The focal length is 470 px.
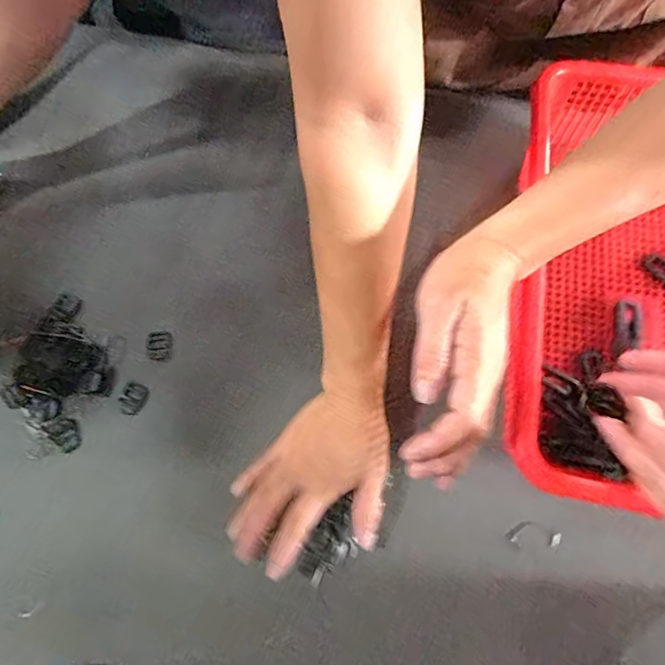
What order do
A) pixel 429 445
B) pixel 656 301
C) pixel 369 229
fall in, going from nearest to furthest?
pixel 429 445, pixel 369 229, pixel 656 301

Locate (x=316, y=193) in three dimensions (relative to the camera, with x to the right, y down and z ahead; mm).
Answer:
(-11, -92, 310)

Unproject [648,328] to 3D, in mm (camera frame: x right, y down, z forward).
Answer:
(285, -4, 441)

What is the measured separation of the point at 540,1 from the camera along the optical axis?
0.39 meters

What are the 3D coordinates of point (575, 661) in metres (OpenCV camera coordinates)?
(0.182, 0.247, 0.372)

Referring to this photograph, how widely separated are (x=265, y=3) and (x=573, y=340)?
1.530ft

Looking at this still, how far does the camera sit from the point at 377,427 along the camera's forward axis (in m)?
0.39

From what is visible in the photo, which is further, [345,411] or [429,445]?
[345,411]

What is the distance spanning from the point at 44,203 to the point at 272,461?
372 mm

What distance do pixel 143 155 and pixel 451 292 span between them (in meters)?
0.41

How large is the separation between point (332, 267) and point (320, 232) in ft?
0.09

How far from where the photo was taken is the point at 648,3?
0.39 m

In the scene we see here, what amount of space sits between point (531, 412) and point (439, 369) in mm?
82

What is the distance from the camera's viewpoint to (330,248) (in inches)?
12.80

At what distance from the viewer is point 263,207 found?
513 millimetres

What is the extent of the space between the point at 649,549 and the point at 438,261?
29.5 centimetres

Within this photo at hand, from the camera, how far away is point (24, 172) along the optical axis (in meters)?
0.49

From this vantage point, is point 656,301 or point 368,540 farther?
point 656,301

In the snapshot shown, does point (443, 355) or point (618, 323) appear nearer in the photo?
point (443, 355)

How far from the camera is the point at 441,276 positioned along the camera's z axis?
0.29 meters

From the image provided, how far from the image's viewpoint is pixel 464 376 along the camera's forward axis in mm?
270

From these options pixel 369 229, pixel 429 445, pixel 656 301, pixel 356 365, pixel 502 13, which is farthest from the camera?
pixel 656 301

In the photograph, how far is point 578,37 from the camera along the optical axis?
1.402 feet
